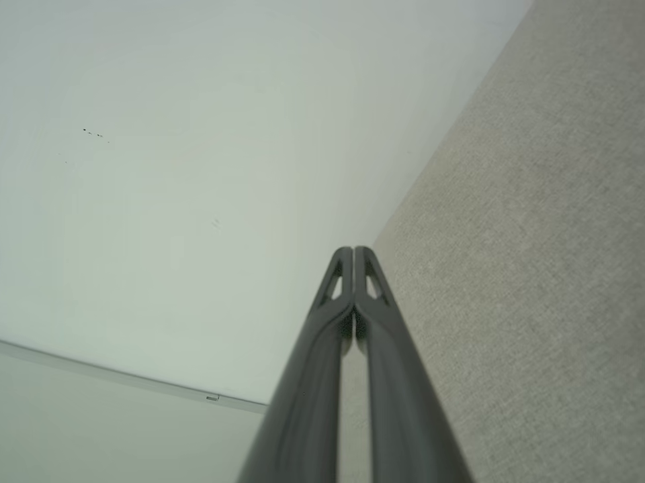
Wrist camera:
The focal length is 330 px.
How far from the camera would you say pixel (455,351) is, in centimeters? 21.1
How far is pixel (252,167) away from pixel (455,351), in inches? 17.3
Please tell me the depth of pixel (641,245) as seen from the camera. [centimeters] 12.9
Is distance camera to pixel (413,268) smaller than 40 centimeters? Yes.
